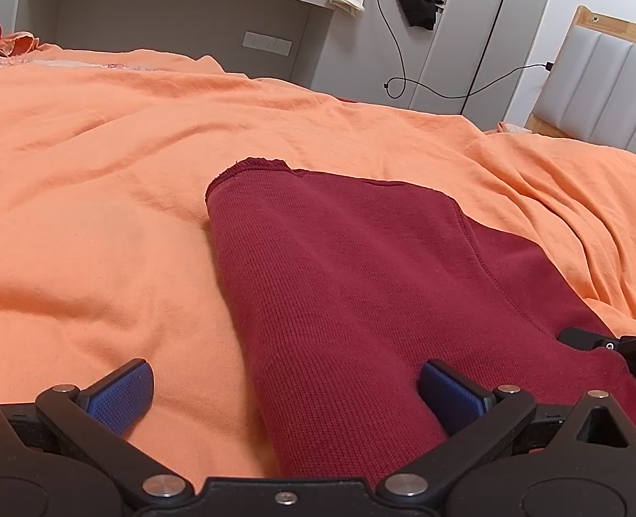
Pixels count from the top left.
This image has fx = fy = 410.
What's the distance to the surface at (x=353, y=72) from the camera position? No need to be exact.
Maybe 1.72m.

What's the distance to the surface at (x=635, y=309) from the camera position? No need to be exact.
Maybe 0.38m.

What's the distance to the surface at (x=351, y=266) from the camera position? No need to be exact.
Maybe 0.19m.

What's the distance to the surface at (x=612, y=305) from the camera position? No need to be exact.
Maybe 0.38m.

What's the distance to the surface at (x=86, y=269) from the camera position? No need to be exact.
Maybe 0.17m.

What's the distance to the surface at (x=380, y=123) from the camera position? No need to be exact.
Maybe 0.58m.

